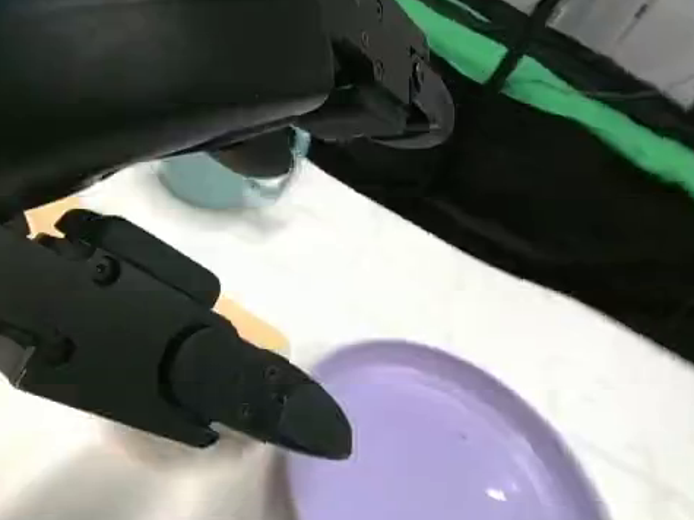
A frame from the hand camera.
How far is the point at column 563, row 196 from where the picture was taken?
=> 32.8 in
Which one is deeper in the image, the point at column 447, row 265 or the point at column 675, row 330?
=> the point at column 675, row 330
please estimate depth for the point at column 421, row 405
=> 14.1 in
